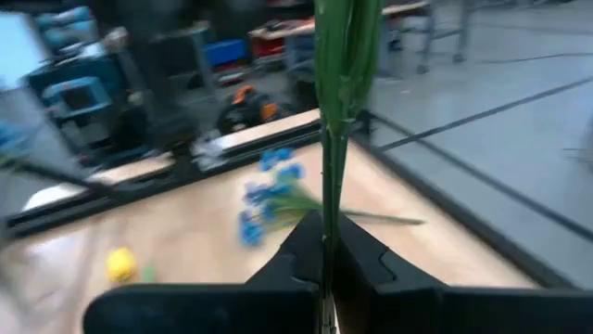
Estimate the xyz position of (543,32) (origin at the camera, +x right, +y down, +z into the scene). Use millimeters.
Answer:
(3195, -1786, 3871)

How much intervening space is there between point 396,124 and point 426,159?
22.47 inches

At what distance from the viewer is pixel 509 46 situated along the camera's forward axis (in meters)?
3.623

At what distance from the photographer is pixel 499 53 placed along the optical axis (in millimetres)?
3492

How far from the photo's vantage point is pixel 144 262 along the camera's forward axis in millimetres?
469

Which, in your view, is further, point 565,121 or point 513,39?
point 513,39

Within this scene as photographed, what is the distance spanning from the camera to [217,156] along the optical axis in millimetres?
671

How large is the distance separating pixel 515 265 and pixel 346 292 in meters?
0.405

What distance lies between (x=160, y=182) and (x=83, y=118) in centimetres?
226.9

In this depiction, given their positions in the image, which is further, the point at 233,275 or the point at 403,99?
the point at 403,99

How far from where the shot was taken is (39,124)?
11.793ft

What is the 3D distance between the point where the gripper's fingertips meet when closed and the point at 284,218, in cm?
40.3

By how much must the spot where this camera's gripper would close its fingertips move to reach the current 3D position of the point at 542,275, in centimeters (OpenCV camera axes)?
(27.4, 10.4, 23.7)

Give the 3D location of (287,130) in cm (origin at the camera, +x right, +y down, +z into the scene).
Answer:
(-2.6, -9.7, 75.2)

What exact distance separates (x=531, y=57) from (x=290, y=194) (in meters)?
3.978

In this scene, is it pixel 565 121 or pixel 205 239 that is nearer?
pixel 205 239

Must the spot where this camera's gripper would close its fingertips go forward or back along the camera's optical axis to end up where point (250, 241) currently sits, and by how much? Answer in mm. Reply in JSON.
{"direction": "forward", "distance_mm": 359}

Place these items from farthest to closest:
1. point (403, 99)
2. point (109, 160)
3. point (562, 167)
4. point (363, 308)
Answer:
point (403, 99), point (109, 160), point (562, 167), point (363, 308)

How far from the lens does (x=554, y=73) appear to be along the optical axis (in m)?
2.925

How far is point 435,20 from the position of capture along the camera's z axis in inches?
128.86

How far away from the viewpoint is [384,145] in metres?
2.299

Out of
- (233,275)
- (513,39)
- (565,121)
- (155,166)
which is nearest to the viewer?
(233,275)

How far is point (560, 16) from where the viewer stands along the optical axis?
433.7 cm

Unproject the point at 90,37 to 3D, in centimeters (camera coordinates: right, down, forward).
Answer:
(-148.4, -94.1, 212.2)

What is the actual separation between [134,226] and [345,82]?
579mm

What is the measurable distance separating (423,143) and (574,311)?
94.23 inches

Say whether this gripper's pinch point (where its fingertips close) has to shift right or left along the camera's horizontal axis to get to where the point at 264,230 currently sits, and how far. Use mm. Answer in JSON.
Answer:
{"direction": "left", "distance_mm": 65}
